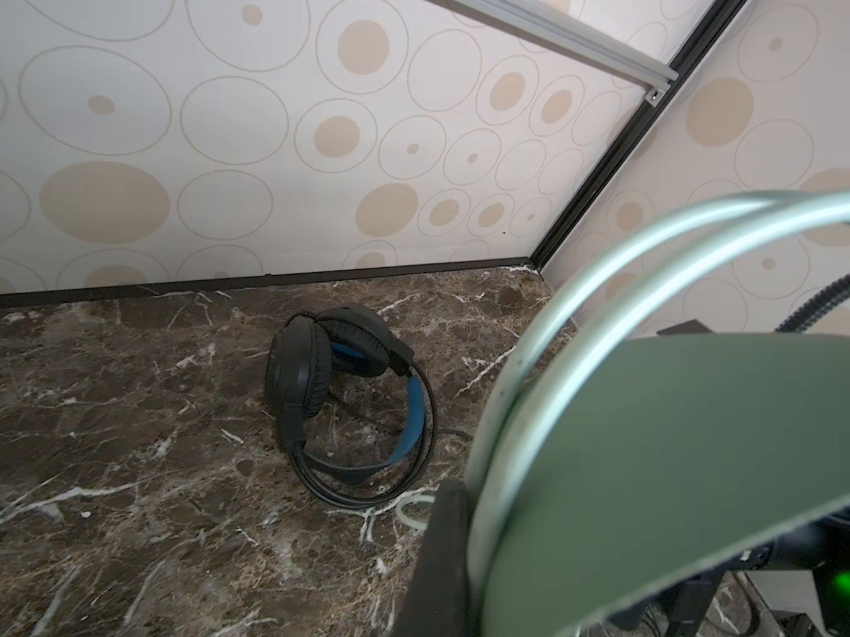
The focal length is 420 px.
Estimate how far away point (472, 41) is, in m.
0.519
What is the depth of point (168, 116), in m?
0.416
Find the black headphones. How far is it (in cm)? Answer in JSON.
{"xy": [343, 339], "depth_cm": 48.5}
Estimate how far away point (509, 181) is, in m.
0.756
